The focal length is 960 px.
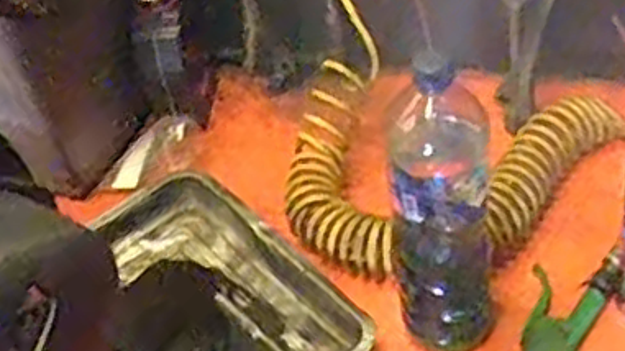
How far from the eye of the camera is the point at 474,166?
792 mm

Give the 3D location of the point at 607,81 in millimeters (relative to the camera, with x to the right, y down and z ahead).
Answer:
(328, -105, 1062)

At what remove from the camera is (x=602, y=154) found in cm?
104.0

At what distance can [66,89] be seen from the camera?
1073mm

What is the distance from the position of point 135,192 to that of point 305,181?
19.2 centimetres

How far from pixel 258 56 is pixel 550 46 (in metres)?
0.356

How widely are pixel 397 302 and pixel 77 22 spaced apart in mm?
475

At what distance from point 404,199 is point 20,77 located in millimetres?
482

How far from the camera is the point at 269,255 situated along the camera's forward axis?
39.01 inches

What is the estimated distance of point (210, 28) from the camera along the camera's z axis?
1.180 m

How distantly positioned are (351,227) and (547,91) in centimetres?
29.5

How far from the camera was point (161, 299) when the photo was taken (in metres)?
1.012

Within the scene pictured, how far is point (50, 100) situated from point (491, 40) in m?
0.500

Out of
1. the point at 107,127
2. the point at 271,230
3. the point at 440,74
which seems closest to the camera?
the point at 440,74

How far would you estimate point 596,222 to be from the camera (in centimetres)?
96.4

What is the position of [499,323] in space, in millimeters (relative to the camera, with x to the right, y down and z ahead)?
(172, 137, 887)

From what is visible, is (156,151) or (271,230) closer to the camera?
(271,230)

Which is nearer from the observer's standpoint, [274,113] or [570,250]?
[570,250]

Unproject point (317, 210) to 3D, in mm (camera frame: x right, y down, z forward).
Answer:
(5, 37, 999)

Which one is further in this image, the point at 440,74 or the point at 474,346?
the point at 474,346

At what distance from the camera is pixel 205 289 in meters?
1.022

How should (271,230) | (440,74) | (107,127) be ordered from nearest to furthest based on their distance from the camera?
(440,74) < (271,230) < (107,127)

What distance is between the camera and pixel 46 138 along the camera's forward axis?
3.516 ft
